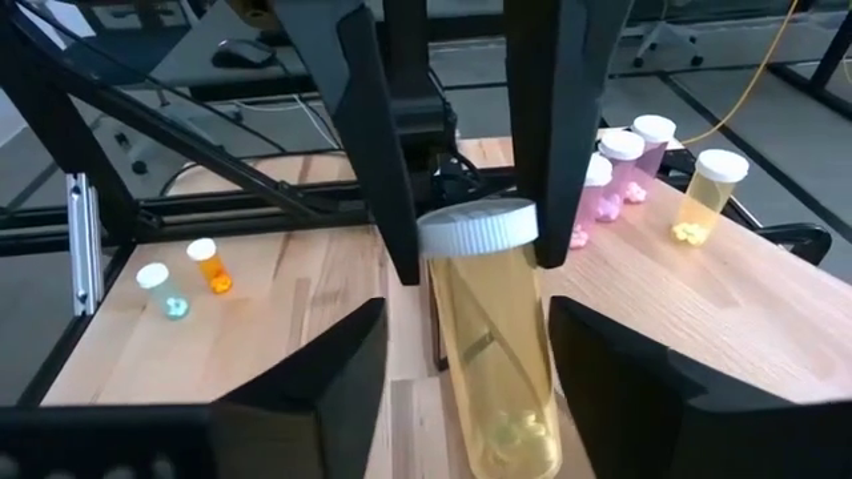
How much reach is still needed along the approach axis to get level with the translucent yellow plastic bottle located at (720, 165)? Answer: 6.3 inches.
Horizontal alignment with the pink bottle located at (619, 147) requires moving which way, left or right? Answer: Right.
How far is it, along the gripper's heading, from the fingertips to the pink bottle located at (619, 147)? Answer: 7.2 inches.
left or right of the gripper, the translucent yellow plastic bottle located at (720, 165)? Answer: Right.
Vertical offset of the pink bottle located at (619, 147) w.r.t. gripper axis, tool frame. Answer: Up by 0.6 inches.
